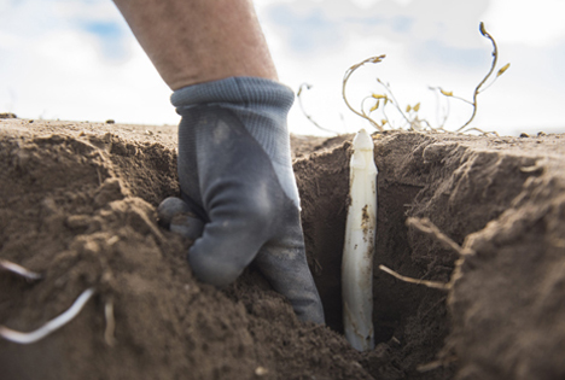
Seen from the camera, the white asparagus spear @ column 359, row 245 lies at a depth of 45 centimeters.
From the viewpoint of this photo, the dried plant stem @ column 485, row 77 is 51 centimeters away.
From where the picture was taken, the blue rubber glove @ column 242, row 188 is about 33 centimeters away.
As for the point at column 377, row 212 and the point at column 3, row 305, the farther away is the point at column 377, row 212.
